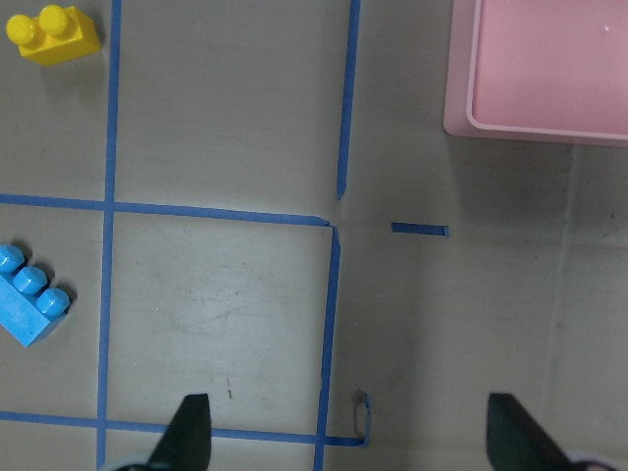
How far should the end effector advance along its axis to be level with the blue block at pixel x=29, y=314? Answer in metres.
0.29 metres.
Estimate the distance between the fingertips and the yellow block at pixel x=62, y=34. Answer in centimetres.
43 centimetres.
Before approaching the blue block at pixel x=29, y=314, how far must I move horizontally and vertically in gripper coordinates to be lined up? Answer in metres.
Left: 0.30 metres, down: 0.05 metres.
